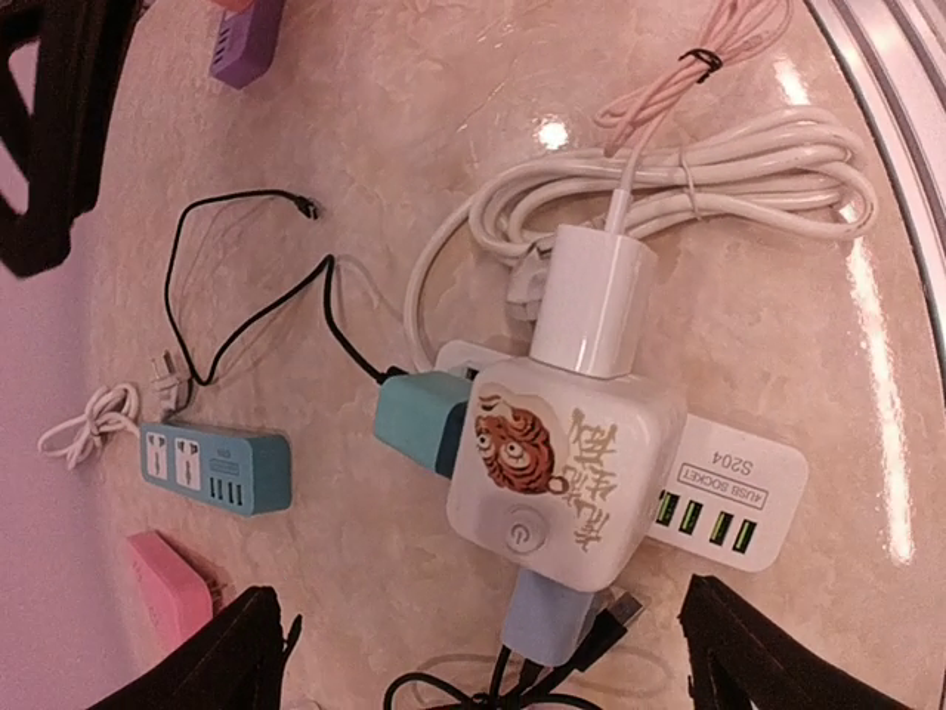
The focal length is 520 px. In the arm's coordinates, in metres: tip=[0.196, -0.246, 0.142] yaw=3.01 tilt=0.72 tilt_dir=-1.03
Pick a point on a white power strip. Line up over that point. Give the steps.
White power strip: pixel (733, 488)
Spot straight below the gripper: (564, 550)
Gap right in the image ≈ 0.045 m
Gap up in the image ≈ 0.008 m
Image right, in the arm's axes = (cos(yaw), sin(yaw)) = (cos(3.01), sin(3.01)) = (-0.991, 0.131)
Image up, in the arm's axes = (-sin(yaw), cos(yaw)) = (-0.131, -0.991)
Move = gap right * image right + gap up * image up = 0.045 * (-0.991, 0.131) + 0.008 * (-0.131, -0.991) = (-0.046, -0.002) m
New position = tip + move = (0.196, -0.246) + (-0.046, -0.002) = (0.150, -0.248) m
Length of the move = sqrt((-0.046)^2 + (-0.002)^2) = 0.046 m
Lined up before moving (within 0.02 m)? 0.046 >= 0.02, so no
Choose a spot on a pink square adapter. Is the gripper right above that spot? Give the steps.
Pink square adapter: pixel (175, 592)
Spot straight below the gripper: (564, 550)
Gap right in the image ≈ -0.296 m
Gap up in the image ≈ -0.095 m
Image right, in the arm's axes = (cos(yaw), sin(yaw)) = (cos(3.01), sin(3.01)) = (-0.991, 0.131)
Image up, in the arm's axes = (-sin(yaw), cos(yaw)) = (-0.131, -0.991)
Move = gap right * image right + gap up * image up = -0.296 * (-0.991, 0.131) + (-0.095) * (-0.131, -0.991) = (0.306, 0.055) m
New position = tip + move = (0.196, -0.246) + (0.306, 0.055) = (0.502, -0.191) m
Length of the move = sqrt(0.306^2 + 0.055^2) = 0.311 m
Lined up (within 0.02 m)? 0.311 >= 0.02, so no
